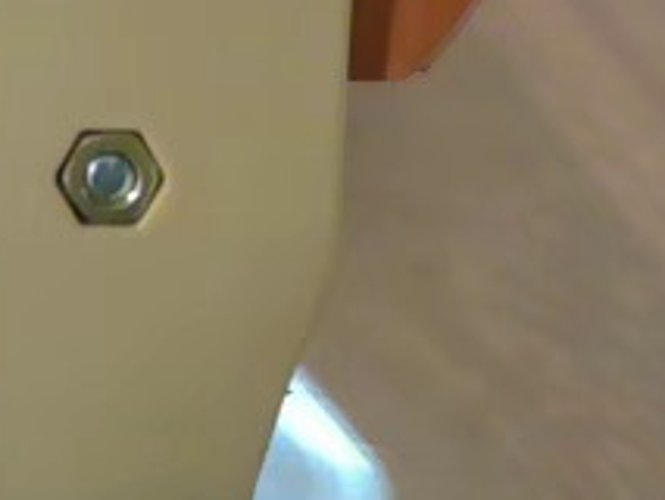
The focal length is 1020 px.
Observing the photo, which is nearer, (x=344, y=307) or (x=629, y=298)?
(x=344, y=307)

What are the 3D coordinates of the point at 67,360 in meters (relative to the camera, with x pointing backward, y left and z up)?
(-0.072, 0.019, -0.008)

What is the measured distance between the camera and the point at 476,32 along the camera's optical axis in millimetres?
387

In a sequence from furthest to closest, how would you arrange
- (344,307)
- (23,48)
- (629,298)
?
(629,298) → (344,307) → (23,48)

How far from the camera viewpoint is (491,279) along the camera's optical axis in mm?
394

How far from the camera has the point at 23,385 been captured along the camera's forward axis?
0.072 meters

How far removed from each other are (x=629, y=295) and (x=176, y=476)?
0.356m

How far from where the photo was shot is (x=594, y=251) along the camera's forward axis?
408 millimetres

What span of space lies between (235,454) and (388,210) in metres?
0.302

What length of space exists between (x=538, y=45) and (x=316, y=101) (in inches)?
13.48

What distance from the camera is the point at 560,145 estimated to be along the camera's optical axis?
40.1cm

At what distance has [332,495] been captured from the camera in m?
0.272

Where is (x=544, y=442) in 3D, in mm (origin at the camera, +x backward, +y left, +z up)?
(-404, -74, -70)

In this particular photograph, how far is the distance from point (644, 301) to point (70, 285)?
14.62 inches

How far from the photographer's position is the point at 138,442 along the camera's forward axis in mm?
76

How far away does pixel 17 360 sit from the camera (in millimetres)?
71

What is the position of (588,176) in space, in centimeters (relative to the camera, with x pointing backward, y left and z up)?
(-40.6, -9.1, 2.8)

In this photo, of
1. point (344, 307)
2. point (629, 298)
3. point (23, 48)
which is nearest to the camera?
point (23, 48)

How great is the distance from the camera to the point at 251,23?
0.214 feet

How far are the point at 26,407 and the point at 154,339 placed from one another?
0.036 ft

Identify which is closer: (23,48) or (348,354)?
(23,48)
